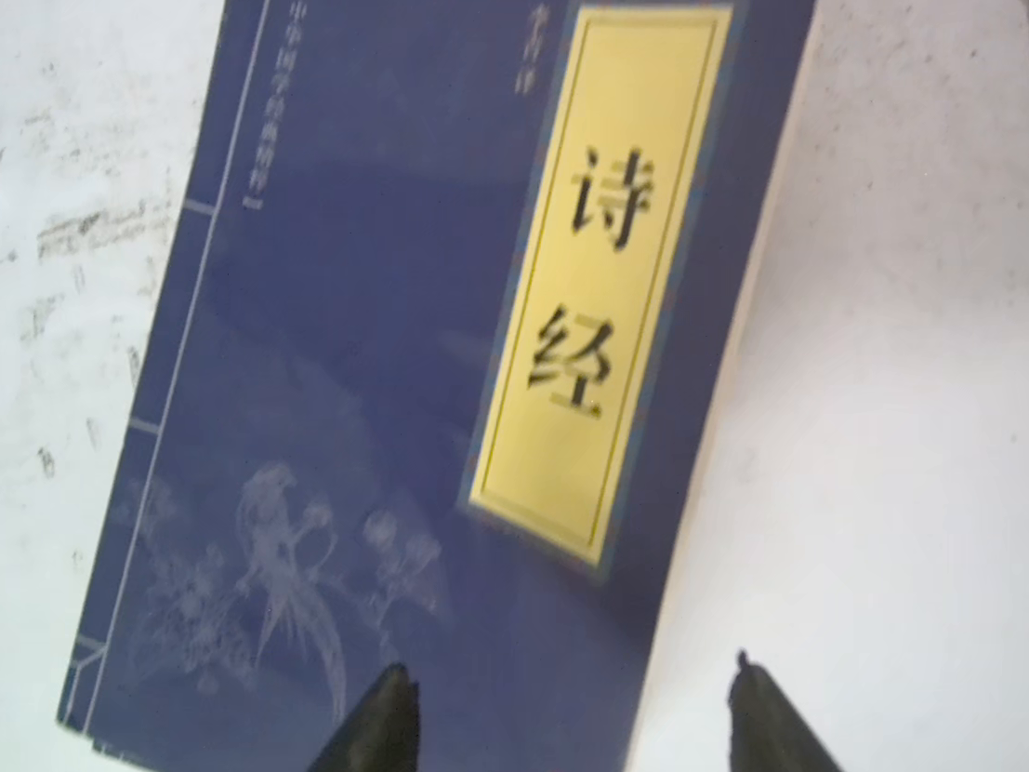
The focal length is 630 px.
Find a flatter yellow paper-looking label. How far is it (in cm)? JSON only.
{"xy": [645, 55], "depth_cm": 11.0}
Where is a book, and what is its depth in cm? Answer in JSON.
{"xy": [478, 194], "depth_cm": 12.3}
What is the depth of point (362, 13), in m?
0.135
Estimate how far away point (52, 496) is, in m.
0.187
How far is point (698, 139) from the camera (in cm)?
10.6
